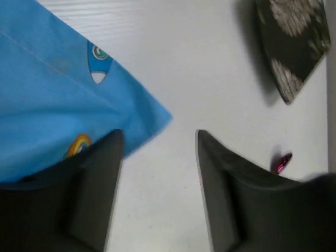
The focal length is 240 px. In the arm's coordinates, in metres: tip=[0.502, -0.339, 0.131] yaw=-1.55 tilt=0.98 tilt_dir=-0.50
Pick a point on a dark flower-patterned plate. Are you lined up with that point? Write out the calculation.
Dark flower-patterned plate: at (292, 24)
Going straight down, the gripper lands at: (100, 118)
Offset right in the picture ≈ 0.328 m
Offset up in the picture ≈ 0.131 m
Picture right, in the arm's axes = (cos(yaw), sin(yaw)) = (cos(-1.55), sin(-1.55)) = (0.021, -1.000)
Picture up, in the arm's axes = (-sin(yaw), cos(yaw)) = (1.000, 0.021)
Move = offset right × picture right + offset up × picture up = 0.328 × (0.021, -1.000) + 0.131 × (1.000, 0.021) = (0.138, -0.325) m
Goal = tip + move = (0.502, -0.339) + (0.138, -0.325) = (0.640, -0.664) m
Length of the move = √(0.138² + (-0.325)²) = 0.353 m
Lined up (within 0.02 m)? 0.353 ≥ 0.02, so no
